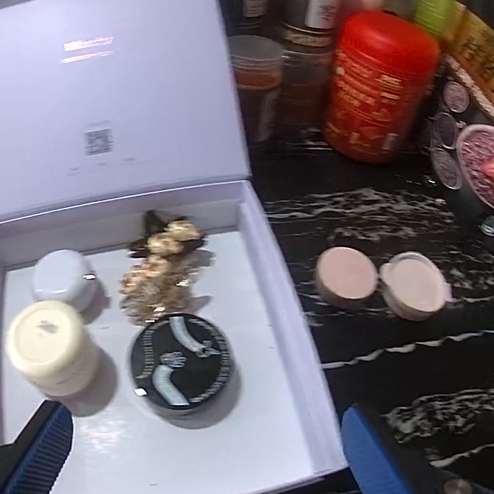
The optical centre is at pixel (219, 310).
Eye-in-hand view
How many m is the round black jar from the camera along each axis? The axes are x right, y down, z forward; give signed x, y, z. (-0.015, 0.046, 0.256)
